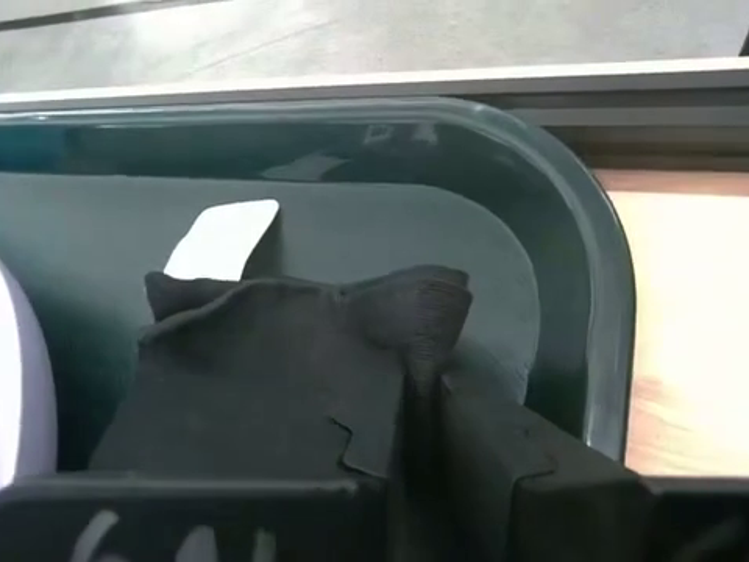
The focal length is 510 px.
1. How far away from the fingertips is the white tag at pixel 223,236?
Right now, the white tag at pixel 223,236 is 4.2 in from the gripper tips.
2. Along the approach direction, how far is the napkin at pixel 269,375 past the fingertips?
In the gripper's forward direction, the gap from the tips to the napkin at pixel 269,375 measures 0.5 in.
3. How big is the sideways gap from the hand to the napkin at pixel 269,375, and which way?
The sideways correction needed to align the end effector with the napkin at pixel 269,375 is 1.3 in left.
